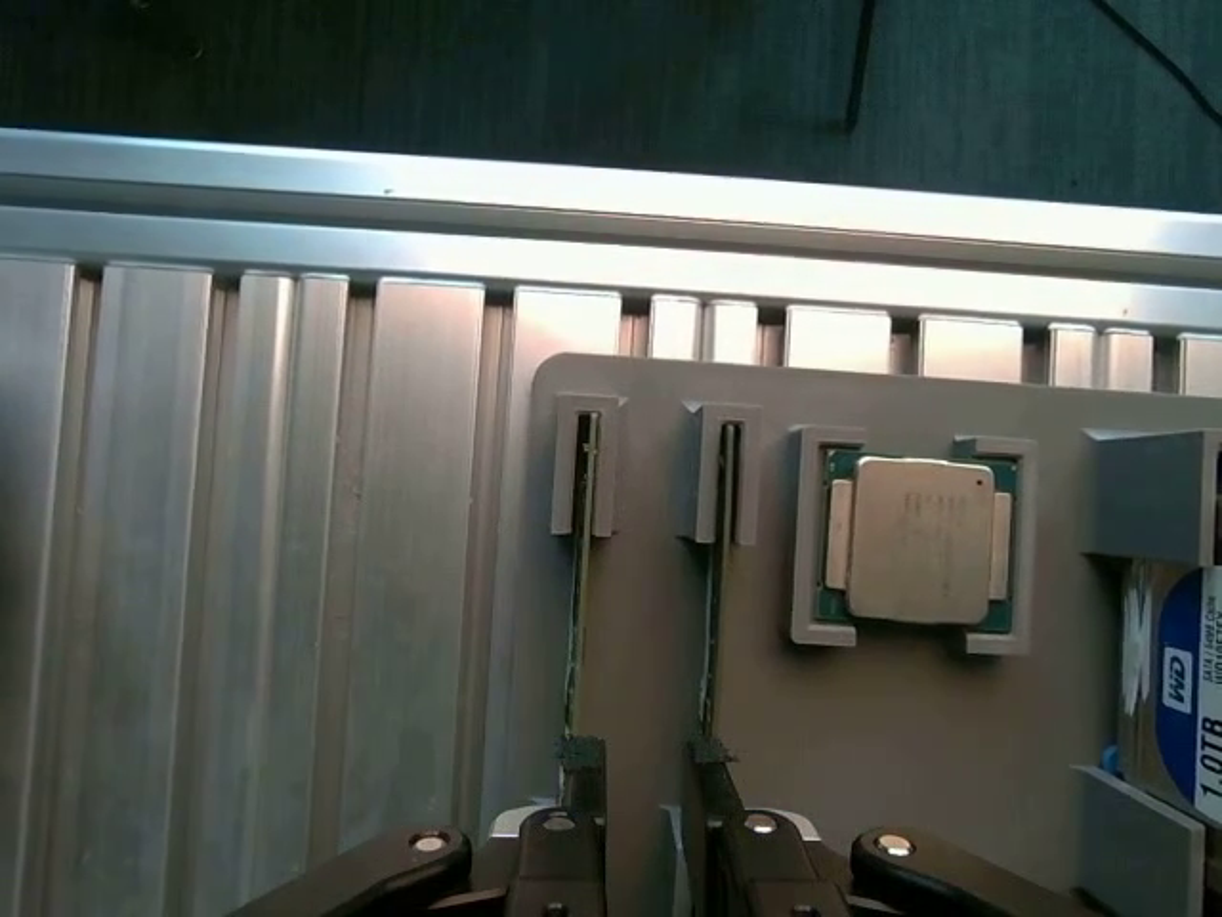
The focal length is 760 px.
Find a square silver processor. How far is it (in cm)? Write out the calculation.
Position in the image: (923, 514)
Endpoints: (916, 621), (925, 461)
Size in the image = sqrt((925 - 916)**2 + (621 - 461)**2) = 160 px
True size ~ 4.2 cm
Distance = focal length * true size / size in the image = 760 * 4.2 / 160 = 19.9 cm
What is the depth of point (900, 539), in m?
0.20
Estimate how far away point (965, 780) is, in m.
0.21
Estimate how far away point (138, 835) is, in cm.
21.2
